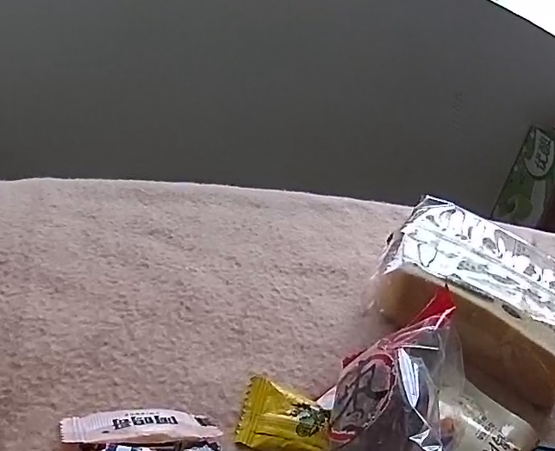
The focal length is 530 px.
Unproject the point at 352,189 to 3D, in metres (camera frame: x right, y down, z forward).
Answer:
(0.130, -0.065, 0.906)

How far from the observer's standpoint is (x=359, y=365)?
170 millimetres

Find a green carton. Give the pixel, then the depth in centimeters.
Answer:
[550,164], 90.4 centimeters

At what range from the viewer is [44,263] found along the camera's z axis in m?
0.21

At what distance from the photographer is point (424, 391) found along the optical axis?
15.3 cm

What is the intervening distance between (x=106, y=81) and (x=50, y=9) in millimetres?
127

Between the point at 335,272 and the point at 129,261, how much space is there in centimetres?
10.3

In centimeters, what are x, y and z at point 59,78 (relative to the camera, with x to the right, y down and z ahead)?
(-27.2, -20.9, 65.2)

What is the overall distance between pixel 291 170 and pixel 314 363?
0.66 meters

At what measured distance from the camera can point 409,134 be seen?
88.2 centimetres

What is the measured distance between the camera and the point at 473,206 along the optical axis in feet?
3.35

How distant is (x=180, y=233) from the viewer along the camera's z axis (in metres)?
0.26

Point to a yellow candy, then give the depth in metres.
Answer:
(277, 432), 0.167 metres

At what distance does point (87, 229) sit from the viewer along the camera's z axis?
242mm

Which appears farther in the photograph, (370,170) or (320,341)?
(370,170)

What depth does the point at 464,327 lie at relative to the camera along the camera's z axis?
236mm

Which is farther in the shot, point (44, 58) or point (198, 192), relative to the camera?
point (44, 58)

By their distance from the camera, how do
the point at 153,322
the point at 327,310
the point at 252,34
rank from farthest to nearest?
1. the point at 252,34
2. the point at 327,310
3. the point at 153,322

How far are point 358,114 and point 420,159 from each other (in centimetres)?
16.1
